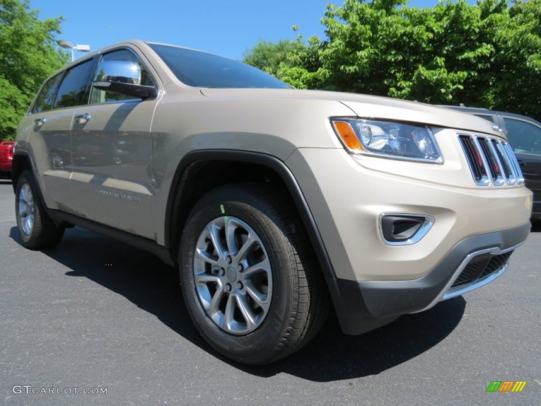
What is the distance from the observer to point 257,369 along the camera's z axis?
2.14m

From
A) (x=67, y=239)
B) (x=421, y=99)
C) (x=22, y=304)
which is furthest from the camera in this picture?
(x=421, y=99)

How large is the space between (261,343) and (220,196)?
744mm

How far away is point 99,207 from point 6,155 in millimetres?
13329

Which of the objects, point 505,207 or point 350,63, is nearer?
point 505,207

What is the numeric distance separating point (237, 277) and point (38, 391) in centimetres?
103

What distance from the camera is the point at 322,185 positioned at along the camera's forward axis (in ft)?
5.80

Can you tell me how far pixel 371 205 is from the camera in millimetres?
1707

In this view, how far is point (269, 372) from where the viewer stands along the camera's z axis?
2.12 m

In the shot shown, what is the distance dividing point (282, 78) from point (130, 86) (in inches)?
541

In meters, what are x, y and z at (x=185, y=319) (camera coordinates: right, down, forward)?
(-0.54, 0.75, 2.76)

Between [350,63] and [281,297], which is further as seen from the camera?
[350,63]

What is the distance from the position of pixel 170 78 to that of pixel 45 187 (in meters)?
1.97

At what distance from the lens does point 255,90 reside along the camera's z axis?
2.36 meters

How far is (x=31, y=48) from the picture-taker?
2298 cm

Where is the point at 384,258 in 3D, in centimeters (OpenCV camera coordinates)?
(46, 22, 173)

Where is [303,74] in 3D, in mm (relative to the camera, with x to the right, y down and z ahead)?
(1172, -4546, 15289)

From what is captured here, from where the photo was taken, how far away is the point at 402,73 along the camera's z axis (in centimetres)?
1353

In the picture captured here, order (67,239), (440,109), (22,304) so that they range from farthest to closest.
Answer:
(67,239), (22,304), (440,109)

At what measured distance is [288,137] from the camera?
188 centimetres

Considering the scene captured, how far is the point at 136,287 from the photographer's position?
3.38m

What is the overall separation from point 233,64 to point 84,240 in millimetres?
2936
